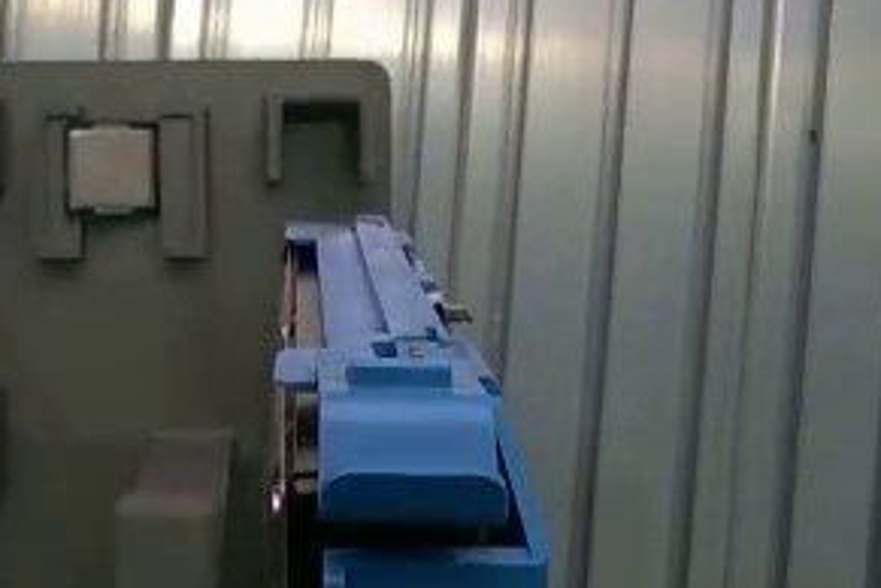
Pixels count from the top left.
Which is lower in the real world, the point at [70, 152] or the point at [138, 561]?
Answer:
It's the point at [70, 152].
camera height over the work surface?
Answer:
It's 47.4 cm up.
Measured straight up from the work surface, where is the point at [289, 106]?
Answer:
Its height is 2.0 cm.
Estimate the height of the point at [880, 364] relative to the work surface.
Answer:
It's 0.0 cm up.
